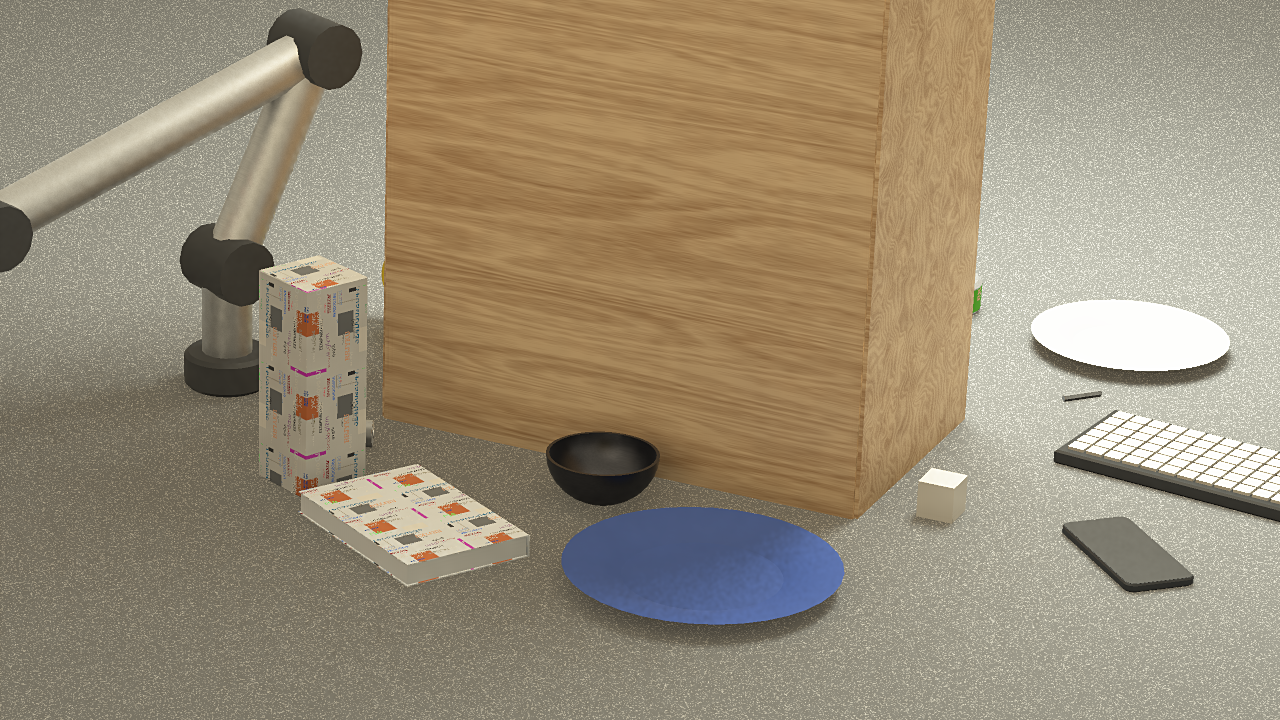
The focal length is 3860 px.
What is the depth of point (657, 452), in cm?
355.4
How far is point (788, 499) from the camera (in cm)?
355.5
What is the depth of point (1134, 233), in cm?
430.4
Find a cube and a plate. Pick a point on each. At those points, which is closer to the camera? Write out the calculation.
Cube: at (941, 495), depth: about 352.8 cm
Plate: at (1130, 335), depth: about 399.2 cm
Compare the depths: 352.8 < 399.2
Closer: cube
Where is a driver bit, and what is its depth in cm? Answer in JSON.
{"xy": [1081, 395], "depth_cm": 382.8}
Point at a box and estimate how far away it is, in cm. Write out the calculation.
Position in the image: (312, 373)
Opposite edges: (313, 257), (313, 487)
Size in the image = 487 - 257 = 230 px
Physical size: about 21.0 cm
Depth = focal length * physical size / size in the image = 3860 * 21.0 / 230 = 352.4 cm
